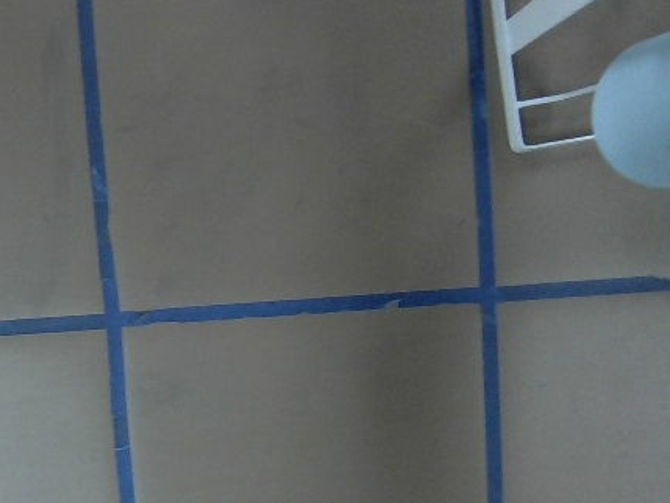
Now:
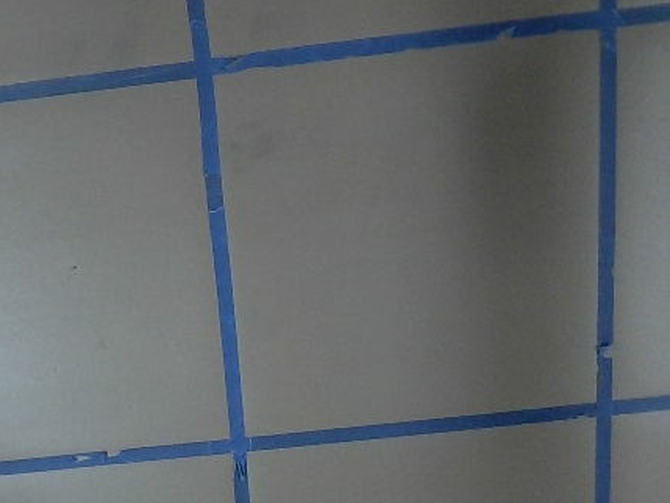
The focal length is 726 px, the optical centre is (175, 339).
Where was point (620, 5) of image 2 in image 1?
[498, 284]
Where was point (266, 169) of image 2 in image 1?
[170, 413]
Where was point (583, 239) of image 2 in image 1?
[471, 491]
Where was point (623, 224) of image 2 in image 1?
[510, 479]
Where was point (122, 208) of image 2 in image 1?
[34, 442]
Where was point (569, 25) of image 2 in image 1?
[452, 297]
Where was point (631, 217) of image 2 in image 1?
[517, 473]
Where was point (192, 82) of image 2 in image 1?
[103, 331]
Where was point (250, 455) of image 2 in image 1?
out of view
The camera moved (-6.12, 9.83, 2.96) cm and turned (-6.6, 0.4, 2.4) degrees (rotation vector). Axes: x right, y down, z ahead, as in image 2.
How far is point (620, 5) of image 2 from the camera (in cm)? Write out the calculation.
Same point in image 1: (498, 284)
Lens distortion: small
Without the rotation = (498, 284) rotated by (6.6, -0.4, -2.4) degrees = (493, 185)
Shift in y = 185 − 5 = 180 px
Pixels from centre = 185 − 339 = -154 px
Depth = (focal length × move down − pixels from centre × move ahead) ÷ shift = (726 × 9.83 − (-154) × 2.96) ÷ 180 = (7136.58 − (-455.84)) ÷ 180 = 7592.42 ÷ 180 = 42.2 cm
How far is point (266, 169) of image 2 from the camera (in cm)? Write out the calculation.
Same point in image 1: (170, 413)
Lens distortion: small
Without the rotation = (170, 413) rotated by (6.6, -0.4, -2.4) degrees = (166, 329)
Shift in y = 329 − 169 = 160 px
Pixels from centre = 329 − 339 = -10 px
Depth = (focal length × move down − pixels from centre × move ahead) ÷ shift = (726 × 9.83 − (-10) × 2.96) ÷ 160 = (7136.58 − (-29.6)) ÷ 160 = 7166.18 ÷ 160 = 44.8 cm
